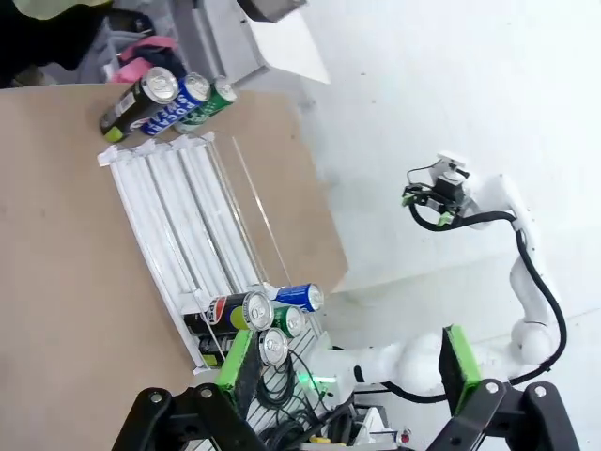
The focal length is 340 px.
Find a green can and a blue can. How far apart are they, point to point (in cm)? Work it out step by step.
Green can: pixel (288, 318), depth: about 50.4 cm
Blue can: pixel (194, 86), depth: about 46.0 cm
Offset across the image: about 37.4 cm
Depth offset = 50.4 - 46.0 = 4.4 cm
Total distance = sqrt(offset across the image^2 + depth offset^2) = sqrt(37.4^2 + 4.4^2) = 37.7 cm
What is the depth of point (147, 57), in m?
1.458
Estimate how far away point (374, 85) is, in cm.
174.3
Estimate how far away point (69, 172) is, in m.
0.388
